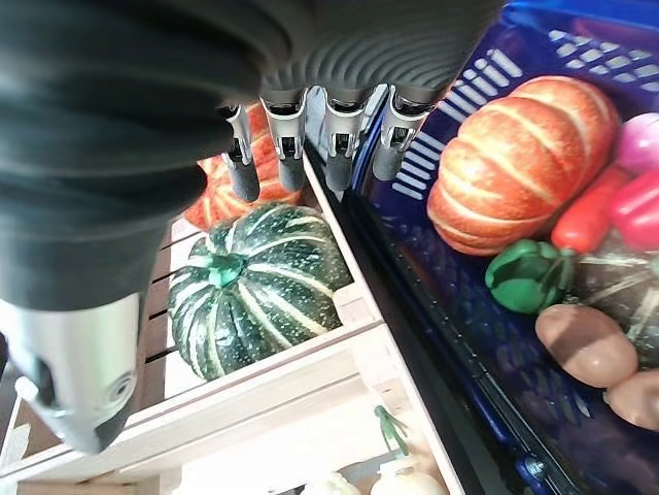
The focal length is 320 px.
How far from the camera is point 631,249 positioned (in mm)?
344

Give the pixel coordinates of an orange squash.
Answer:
[221, 197]

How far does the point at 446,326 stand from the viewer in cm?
29.2

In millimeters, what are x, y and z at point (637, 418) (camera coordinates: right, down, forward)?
(293, 140, 291)

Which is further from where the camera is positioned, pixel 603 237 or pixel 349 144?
pixel 603 237

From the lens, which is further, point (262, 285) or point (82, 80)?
point (262, 285)

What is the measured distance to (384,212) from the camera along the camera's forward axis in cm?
47.3

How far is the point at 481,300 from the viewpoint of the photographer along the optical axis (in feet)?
1.230

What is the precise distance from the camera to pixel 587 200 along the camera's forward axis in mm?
341

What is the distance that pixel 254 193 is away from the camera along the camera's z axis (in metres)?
0.162

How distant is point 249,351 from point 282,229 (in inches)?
5.06

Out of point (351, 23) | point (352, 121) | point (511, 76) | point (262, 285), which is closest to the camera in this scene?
point (351, 23)

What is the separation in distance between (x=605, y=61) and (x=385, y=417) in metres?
0.410

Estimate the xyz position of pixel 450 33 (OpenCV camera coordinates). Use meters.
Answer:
(0.032, -0.053, 0.076)

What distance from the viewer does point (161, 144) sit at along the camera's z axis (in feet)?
0.201

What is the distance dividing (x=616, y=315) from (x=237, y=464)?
45.6 cm

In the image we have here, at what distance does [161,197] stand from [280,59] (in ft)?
0.130

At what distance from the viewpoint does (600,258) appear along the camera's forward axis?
36.6 cm
